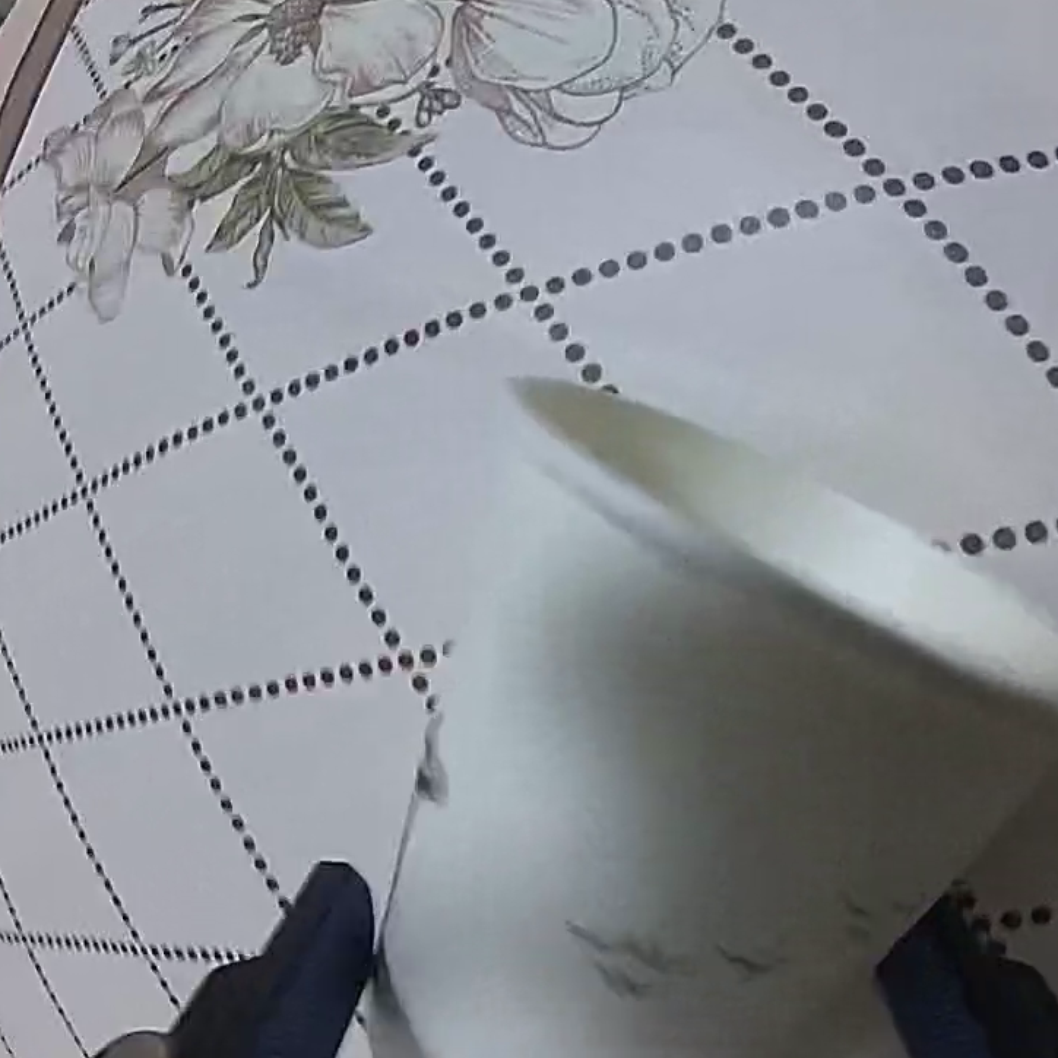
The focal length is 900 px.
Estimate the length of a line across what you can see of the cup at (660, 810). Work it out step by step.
Actual span: about 5.8 cm
Endpoints: (427, 752), (949, 882)
Span in pixels = sqrt((949 - 427)^2 + (882 - 752)^2) = 538 px
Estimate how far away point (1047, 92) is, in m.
0.12
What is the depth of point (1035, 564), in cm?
12.5
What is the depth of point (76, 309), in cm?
19.9
